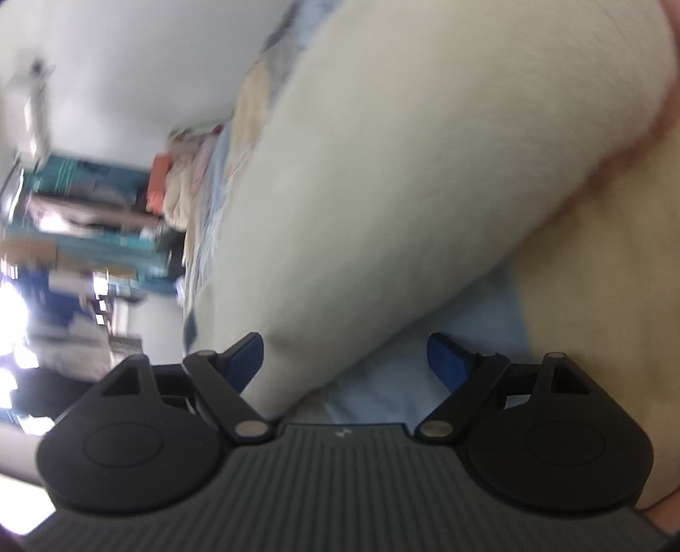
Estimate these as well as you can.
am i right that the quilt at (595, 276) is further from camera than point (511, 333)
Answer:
no
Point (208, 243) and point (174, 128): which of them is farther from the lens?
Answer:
point (174, 128)
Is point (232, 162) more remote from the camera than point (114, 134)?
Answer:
no
